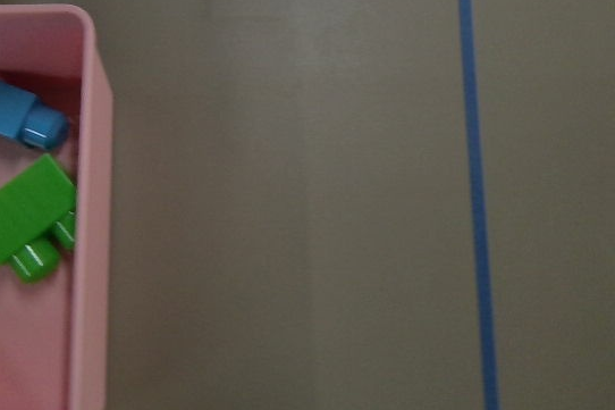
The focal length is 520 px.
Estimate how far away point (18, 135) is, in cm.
32.6
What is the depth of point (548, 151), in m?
0.382
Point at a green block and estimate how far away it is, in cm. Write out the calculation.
Location: (14, 224)
Edge pixels: (4, 185), (59, 259)
Apparent size = √((59 − 4)² + (259 − 185)²) = 92 px
Physical size ≈ 5.7 cm
Depth = focal length × physical size / apparent size = 520 × 5.7 / 92 = 32.2 cm
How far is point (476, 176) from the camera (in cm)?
37.5
